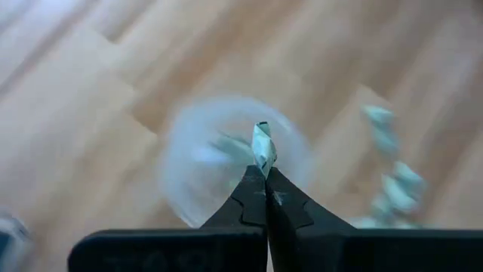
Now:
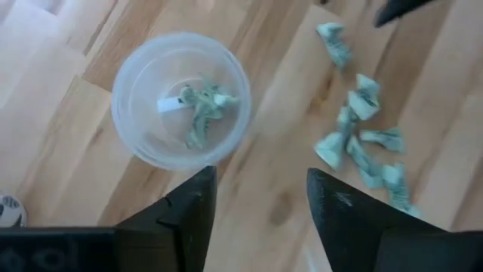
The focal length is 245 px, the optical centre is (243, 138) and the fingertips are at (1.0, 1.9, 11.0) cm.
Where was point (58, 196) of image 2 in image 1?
[71, 230]
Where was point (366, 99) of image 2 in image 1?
[405, 189]
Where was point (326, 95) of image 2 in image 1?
[365, 179]
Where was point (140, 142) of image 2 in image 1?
[176, 189]
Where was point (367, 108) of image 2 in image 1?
[405, 199]
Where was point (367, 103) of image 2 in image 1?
[406, 193]
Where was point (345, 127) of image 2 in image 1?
[383, 216]
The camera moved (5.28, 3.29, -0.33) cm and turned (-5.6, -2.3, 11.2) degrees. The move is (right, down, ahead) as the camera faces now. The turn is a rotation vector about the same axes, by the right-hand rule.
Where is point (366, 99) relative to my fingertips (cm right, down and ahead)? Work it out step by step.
Match in image 1: (405, 189)
Lens distortion: small
Without the rotation = (405, 189) rotated by (5.6, 2.3, -11.2) degrees = (423, 132)
Parallax in x = 423 - 366 = 57 px
Pixels from centre = 423 - 243 = 180 px
Depth = (focal length × move right - pixels from centre × move ahead) / parallax = (245 × 5.28 - 180 × (-0.33)) / 57 = (1293.6 - (-59.4)) / 57 = 1353 / 57 = 23.7 cm
Right of the camera = (x - centre x) × depth / focal length = (366 - 243) × 23.7 / 245 = 11.9 cm
Down from the camera = (y - centre y) × depth / focal length = (99 - 138) × 23.7 / 245 = -3.8 cm
Offset = (right, down, depth) - fingertips = (11.9, -3.8, 23.7) - (1.0, 1.9, 11.0) = (10.9, -5.7, 12.7) cm
Is that point where the fingertips would close? no
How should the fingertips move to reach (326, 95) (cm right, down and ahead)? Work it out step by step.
Match in image 1: (365, 179)
Lens distortion: small
Without the rotation = (365, 179) rotated by (5.6, 2.3, -11.2) degrees = (380, 130)
Parallax in x = 380 - 326 = 54 px
Pixels from centre = 380 - 243 = 137 px
Depth = (focal length × move right - pixels from centre × move ahead) / parallax = (245 × 5.28 - 137 × (-0.33)) / 54 = (1293.6 - (-45.21)) / 54 = 1338.81 / 54 = 24.8 cm
Right of the camera = (x - centre x) × depth / focal length = (326 - 243) × 24.8 / 245 = 8.4 cm
Down from the camera = (y - centre y) × depth / focal length = (95 - 138) × 24.8 / 245 = -4.4 cm
Offset = (right, down, depth) - fingertips = (8.4, -4.4, 24.8) - (1.0, 1.9, 11.0) = (7.4, -6.3, 13.8) cm
Is that point where the fingertips would close? no
